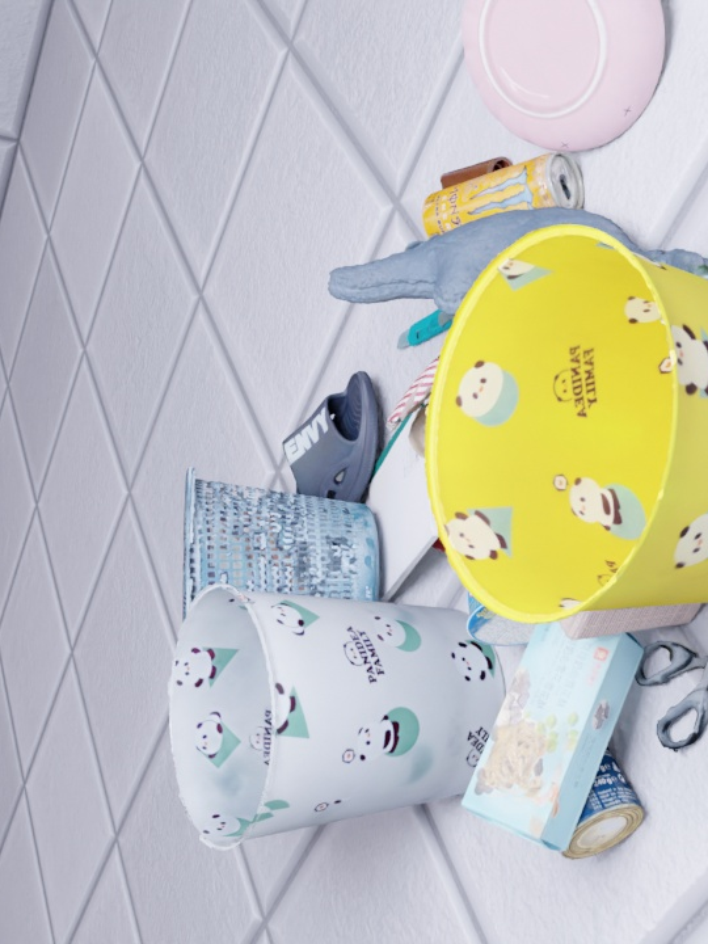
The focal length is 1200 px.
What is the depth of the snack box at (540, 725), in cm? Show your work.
Opposite edges: (625, 634), (539, 844)
Physical span ≈ 17.7 cm
Span in the image = √((625 − 539)² + (844 − 634)²) = 227 px
Depth = focal length × physical span ÷ span in the image = 1200 × 17.7 ÷ 227 = 93.6 cm
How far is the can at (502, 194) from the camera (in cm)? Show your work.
Opposite edges: (422, 208), (583, 177)
Physical span ≈ 14.8 cm
Span in the image = √((583 − 422)² + (208 − 177)²) = 164 px
Depth = focal length × physical span ÷ span in the image = 1200 × 14.8 ÷ 164 = 108.3 cm
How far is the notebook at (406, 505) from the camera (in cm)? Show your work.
Opposite edges: (422, 410), (383, 599)
Physical span ≈ 19.6 cm
Span in the image = √((422 − 383)² + (599 − 410)²) = 193 px
Depth = focal length × physical span ÷ span in the image = 1200 × 19.6 ÷ 193 = 121.9 cm
